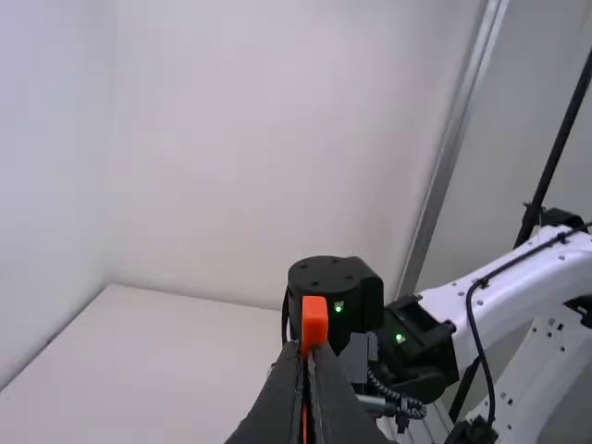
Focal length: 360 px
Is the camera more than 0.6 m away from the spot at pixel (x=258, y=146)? Yes.
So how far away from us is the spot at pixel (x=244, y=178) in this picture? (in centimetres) 88.3 cm.
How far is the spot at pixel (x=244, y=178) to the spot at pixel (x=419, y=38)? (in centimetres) 51.2 cm.
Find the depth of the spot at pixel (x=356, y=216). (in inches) 36.5 in.
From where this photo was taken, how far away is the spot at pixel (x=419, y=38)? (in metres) 0.804 m.
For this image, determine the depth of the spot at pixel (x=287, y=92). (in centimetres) 82.6 cm.
